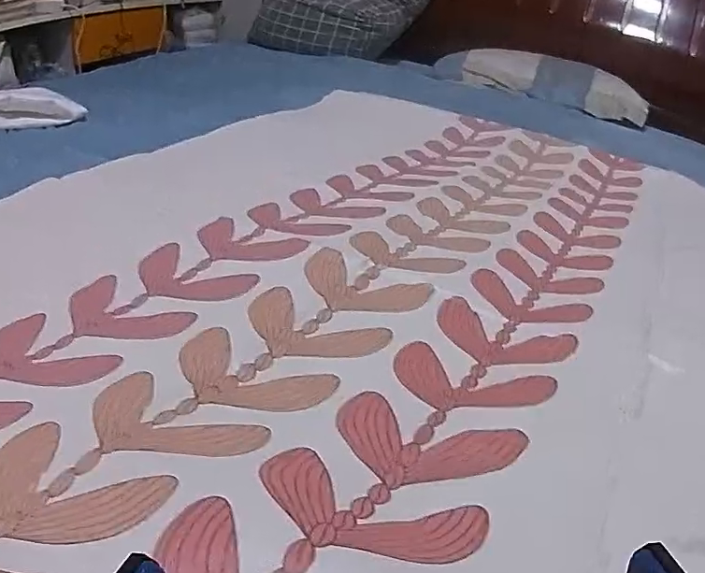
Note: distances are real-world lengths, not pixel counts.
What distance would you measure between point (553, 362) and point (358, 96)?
938 mm

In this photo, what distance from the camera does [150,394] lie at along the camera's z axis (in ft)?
1.110

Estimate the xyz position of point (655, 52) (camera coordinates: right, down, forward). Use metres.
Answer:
(0.955, -0.823, 1.613)

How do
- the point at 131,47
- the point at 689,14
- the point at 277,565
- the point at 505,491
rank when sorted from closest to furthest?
the point at 277,565 → the point at 505,491 → the point at 689,14 → the point at 131,47

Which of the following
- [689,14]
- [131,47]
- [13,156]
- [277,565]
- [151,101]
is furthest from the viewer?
[131,47]

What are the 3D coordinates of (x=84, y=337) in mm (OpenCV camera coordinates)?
(-195, 30, 389)

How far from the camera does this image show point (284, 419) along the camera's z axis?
33.0cm

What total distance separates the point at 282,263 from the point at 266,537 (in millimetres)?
298

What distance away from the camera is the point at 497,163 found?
0.853 meters

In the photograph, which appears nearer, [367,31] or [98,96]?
[98,96]

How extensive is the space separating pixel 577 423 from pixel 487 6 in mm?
1904

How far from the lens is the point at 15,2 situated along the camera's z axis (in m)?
1.808

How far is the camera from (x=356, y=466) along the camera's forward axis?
29.6 cm

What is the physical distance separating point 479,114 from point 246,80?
567mm

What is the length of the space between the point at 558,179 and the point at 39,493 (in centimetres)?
77.8

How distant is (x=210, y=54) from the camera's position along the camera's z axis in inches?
69.99

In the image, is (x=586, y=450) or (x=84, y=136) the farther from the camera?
(x=84, y=136)

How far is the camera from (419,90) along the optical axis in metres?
1.424

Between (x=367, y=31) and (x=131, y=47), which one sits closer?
(x=367, y=31)

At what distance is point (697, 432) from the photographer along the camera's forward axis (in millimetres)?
340

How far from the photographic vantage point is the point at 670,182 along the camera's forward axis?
0.911 m

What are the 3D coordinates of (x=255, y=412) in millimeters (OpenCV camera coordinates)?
(-57, 73, 332)

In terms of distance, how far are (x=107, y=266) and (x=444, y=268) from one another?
0.992 ft
